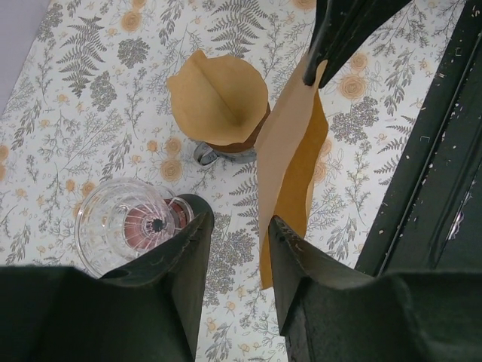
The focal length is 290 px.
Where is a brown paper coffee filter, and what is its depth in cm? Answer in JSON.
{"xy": [218, 93], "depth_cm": 36.1}
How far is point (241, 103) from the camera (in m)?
0.359
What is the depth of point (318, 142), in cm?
13.4
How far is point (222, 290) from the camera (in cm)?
47.8
